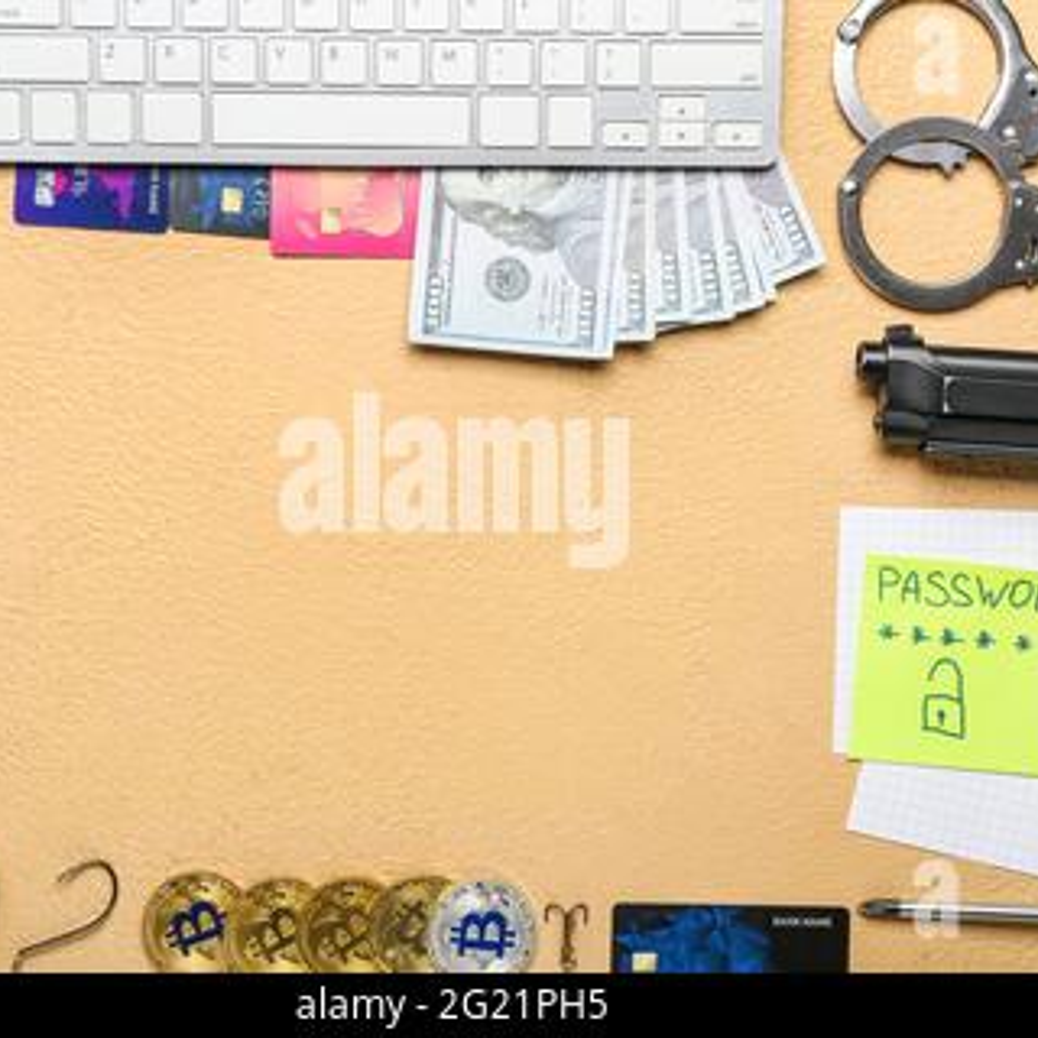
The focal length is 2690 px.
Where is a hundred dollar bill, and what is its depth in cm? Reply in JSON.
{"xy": [517, 261], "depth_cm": 95.0}
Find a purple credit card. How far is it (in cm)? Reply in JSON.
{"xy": [92, 196], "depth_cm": 94.8}
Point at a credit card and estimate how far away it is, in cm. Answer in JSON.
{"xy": [728, 939], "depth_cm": 96.6}
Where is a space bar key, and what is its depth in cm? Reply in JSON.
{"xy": [342, 121], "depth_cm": 94.1}
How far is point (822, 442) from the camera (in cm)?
96.0
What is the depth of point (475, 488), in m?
0.960
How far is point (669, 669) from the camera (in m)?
0.963
